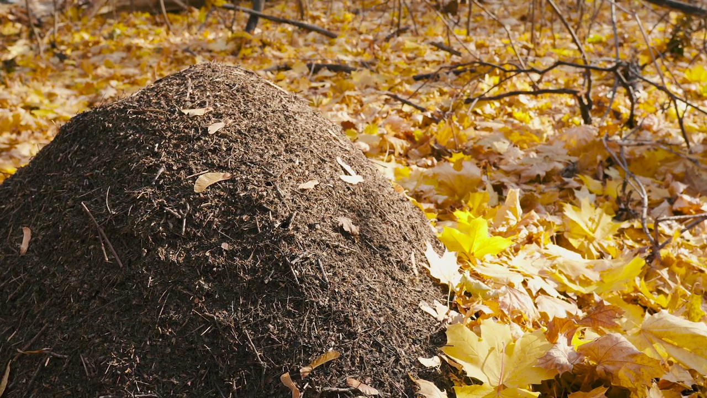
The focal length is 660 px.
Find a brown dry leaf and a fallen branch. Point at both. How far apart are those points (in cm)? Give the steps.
Brown dry leaf: pixel (622, 362), depth ≈ 68.9 cm
Fallen branch: pixel (315, 68), depth ≈ 191.0 cm
Offset across the image ≈ 67.7 cm
Depth offset = 191.0 - 68.9 = 122.1 cm
Distance = √(offset across the image² + depth offset²) = √(67.7² + 122.1²) = 139.6 cm
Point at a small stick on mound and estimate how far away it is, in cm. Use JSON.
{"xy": [103, 235], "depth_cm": 71.2}
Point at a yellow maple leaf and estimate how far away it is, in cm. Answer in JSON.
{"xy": [499, 356], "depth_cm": 68.7}
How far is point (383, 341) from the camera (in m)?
0.695
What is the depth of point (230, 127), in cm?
78.9
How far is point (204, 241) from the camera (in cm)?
69.9
